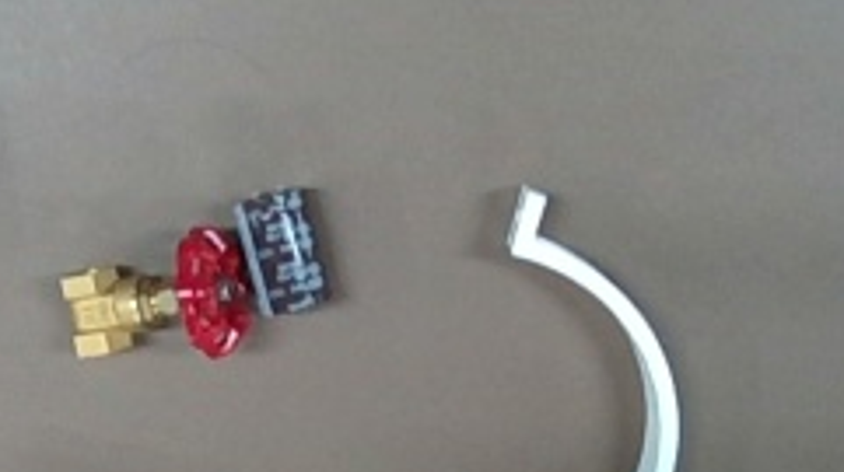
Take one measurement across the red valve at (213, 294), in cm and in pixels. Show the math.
True size ~ 5.1 cm
Edge pixels: (213, 229), (213, 358)
Size in pixels = 358 - 229 = 129 px
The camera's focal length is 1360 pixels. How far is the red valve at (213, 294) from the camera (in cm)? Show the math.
Distance from the camera = focal length * true size / size in pixels = 1360 * 5.1 / 129 = 53.8 cm
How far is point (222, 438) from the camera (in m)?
0.578
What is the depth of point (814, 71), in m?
0.531
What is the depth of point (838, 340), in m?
0.551
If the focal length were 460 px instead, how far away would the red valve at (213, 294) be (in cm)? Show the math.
Distance from the camera = focal length * true size / size in pixels = 460 * 5.1 / 129 = 18.2 cm
